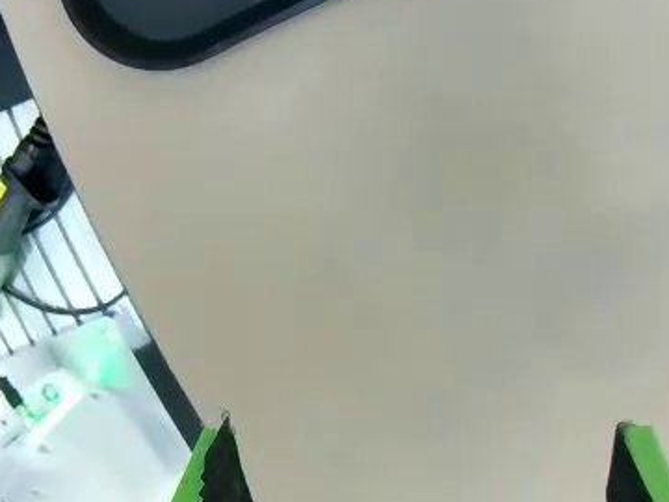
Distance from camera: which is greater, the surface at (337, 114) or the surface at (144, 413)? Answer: surface at (144, 413)
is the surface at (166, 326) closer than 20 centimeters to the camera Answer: No.
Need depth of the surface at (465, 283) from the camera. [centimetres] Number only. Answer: 32.7
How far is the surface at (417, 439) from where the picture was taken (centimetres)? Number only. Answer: 35.9
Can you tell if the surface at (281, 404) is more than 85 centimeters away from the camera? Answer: No.
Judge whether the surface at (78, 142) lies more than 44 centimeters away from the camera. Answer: No.
